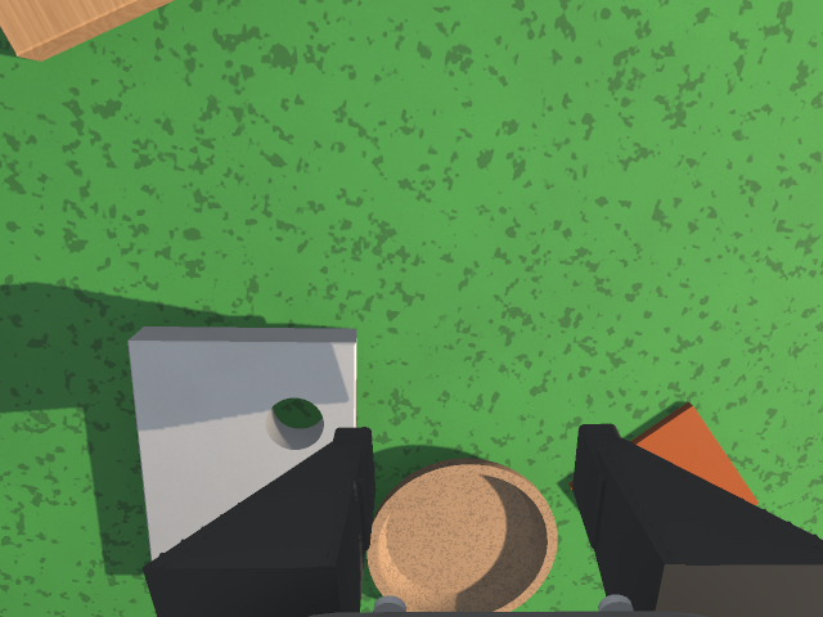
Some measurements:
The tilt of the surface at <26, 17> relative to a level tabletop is 0 deg.
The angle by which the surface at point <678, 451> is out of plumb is 90 deg.
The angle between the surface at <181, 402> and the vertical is 90 deg.
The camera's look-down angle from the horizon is 73 deg.
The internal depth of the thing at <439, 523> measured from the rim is 9 mm.
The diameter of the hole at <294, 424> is 18 mm.
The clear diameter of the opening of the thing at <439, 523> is 59 mm.
